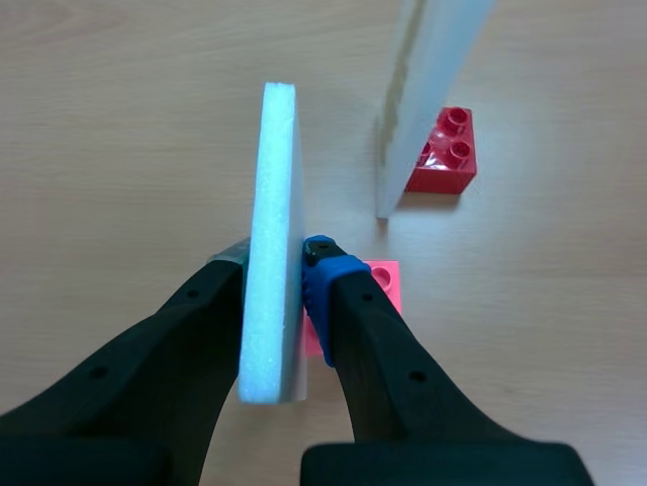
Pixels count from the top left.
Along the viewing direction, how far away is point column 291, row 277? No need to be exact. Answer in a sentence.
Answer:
I'd estimate 9 cm.
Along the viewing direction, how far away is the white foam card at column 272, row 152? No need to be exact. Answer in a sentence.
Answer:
I'd estimate 9 cm.
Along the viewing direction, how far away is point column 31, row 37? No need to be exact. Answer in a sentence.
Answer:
I'd estimate 22 cm.
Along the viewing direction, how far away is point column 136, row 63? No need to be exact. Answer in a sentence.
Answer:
I'd estimate 21 cm.
